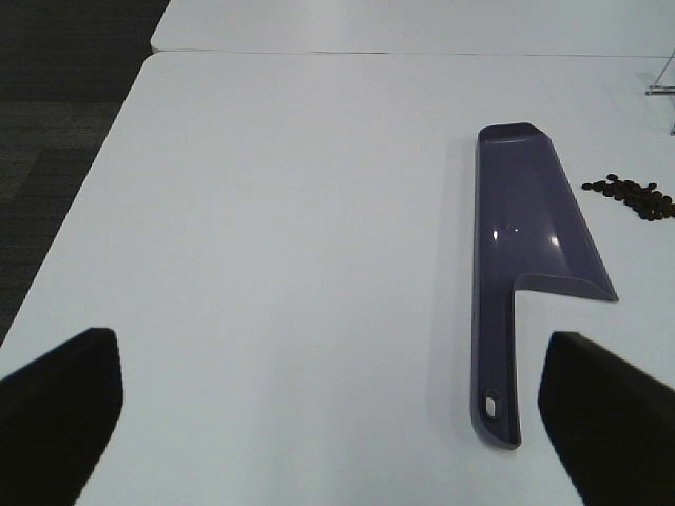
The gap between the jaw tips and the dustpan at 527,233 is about 378 mm.
